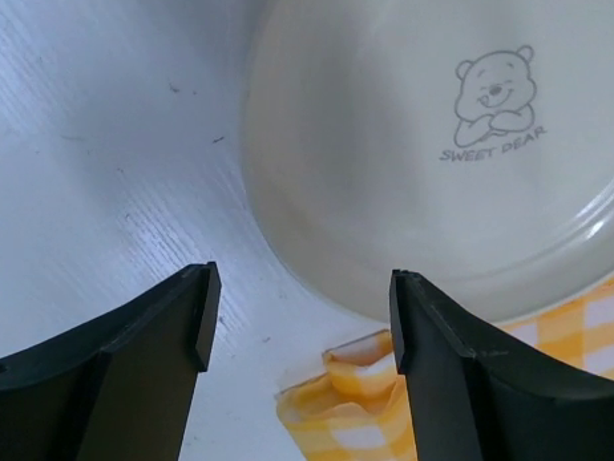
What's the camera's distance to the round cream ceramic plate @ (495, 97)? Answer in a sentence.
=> The z-distance from the camera to the round cream ceramic plate @ (495, 97) is 0.200 m.
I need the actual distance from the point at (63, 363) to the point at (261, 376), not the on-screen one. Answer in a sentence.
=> Going straight from the point at (63, 363) to the point at (261, 376) covers 0.196 m.
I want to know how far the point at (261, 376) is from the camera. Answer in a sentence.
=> The photo places the point at (261, 376) at a depth of 0.269 m.
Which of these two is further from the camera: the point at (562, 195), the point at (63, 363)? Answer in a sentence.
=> Ranking the point at (562, 195) and the point at (63, 363) by depth, the farther comes out as the point at (562, 195).
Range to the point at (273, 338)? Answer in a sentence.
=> From the viewpoint of this photo, the point at (273, 338) is 0.255 m away.
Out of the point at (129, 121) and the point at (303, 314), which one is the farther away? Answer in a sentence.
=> Of the point at (129, 121) and the point at (303, 314), the camera is farther from the point at (303, 314).
